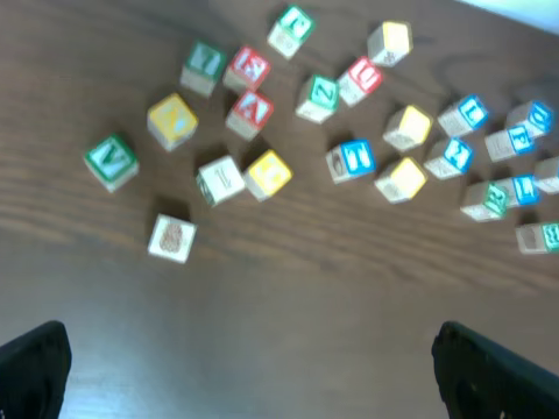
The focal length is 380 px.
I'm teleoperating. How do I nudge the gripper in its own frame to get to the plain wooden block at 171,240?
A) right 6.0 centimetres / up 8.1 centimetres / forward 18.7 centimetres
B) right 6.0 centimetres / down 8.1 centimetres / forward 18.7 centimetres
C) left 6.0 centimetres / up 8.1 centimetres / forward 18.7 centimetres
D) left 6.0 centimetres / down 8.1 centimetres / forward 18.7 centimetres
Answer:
D)
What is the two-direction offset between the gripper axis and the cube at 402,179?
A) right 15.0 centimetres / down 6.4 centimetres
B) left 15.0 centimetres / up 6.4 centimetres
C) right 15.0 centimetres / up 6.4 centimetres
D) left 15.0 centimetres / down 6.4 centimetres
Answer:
A)
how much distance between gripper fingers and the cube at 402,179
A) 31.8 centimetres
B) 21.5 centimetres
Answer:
A)
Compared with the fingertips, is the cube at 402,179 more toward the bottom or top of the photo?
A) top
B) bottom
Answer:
A)
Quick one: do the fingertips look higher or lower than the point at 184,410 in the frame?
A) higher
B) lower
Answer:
A)
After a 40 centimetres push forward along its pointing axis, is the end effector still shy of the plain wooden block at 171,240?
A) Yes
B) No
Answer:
B)
